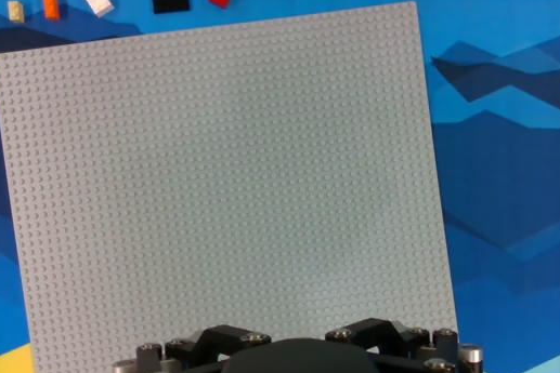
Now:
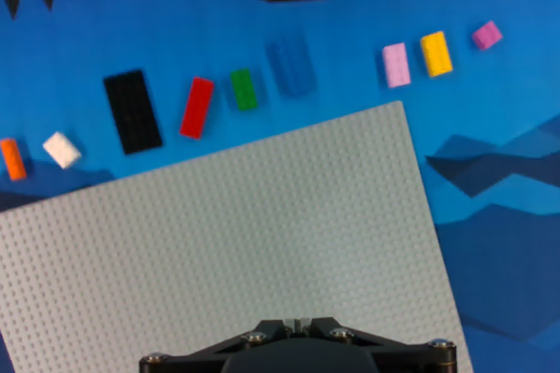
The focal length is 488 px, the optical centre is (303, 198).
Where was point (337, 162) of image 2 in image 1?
[349, 50]
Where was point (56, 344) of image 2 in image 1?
[57, 183]
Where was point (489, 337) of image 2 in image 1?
[469, 239]
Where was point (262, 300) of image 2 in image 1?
[260, 169]
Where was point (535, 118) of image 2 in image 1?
[535, 37]
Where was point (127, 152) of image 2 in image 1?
[156, 11]
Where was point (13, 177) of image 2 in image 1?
[47, 17]
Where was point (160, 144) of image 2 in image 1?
[188, 8]
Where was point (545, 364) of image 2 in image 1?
[520, 273]
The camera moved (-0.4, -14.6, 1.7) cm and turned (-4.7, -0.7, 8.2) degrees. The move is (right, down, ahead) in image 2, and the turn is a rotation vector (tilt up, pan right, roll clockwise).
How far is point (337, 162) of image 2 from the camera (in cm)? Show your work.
In image 1: (349, 50)
Lens distortion: small
Corrected for the turn = (349, 50) rotated by (4.7, 0.7, -8.2) degrees = (331, -1)
Parallax in y = -1 − 162 = -163 px
Pixels from centre = -1 − 198 = -199 px
Depth = (focal length × move down − pixels from centre × move ahead) / parallax = (488 × (-14.6) − (-199) × 1.7) / (-163) = (-7124.8 − (-338.3)) / (-163) = -6786.5 / (-163) = 41.6 cm
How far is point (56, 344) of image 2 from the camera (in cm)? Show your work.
In image 1: (57, 183)
Lens distortion: small
Corrected for the turn = (57, 183) rotated by (4.7, 0.7, -8.2) degrees = (61, 178)
Parallax in y = 178 − 344 = -166 px
Pixels from centre = 178 − 198 = -20 px
Depth = (focal length × move down − pixels from centre × move ahead) / parallax = (488 × (-14.6) − (-20) × 1.7) / (-166) = (-7124.8 − (-34)) / (-166) = -7090.8 / (-166) = 42.7 cm
